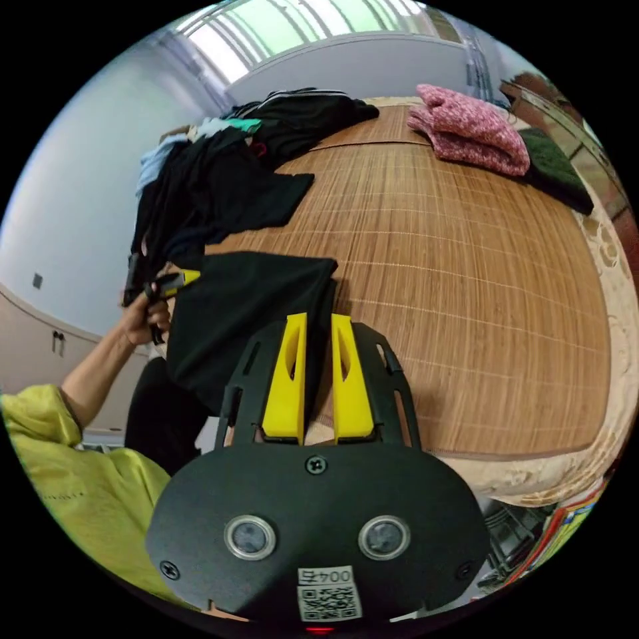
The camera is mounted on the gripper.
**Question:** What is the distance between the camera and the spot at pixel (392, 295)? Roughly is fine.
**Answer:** About 0.24 m.

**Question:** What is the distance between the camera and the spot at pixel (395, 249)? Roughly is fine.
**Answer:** About 0.26 m.

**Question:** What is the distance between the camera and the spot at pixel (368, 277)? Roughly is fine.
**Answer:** About 0.26 m.

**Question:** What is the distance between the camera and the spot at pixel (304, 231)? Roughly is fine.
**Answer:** About 0.34 m.

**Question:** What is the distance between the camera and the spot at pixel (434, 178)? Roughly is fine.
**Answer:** About 0.28 m.

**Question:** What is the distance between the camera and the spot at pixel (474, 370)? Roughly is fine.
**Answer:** About 0.18 m.

